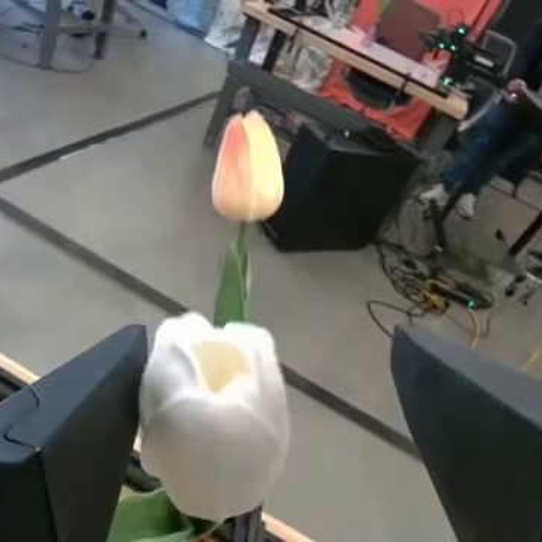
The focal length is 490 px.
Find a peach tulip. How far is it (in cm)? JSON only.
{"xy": [247, 166], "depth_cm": 21.4}
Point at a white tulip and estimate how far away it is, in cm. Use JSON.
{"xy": [216, 399], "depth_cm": 9.5}
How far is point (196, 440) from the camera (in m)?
0.093
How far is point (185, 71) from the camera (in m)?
3.774
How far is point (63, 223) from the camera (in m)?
1.929
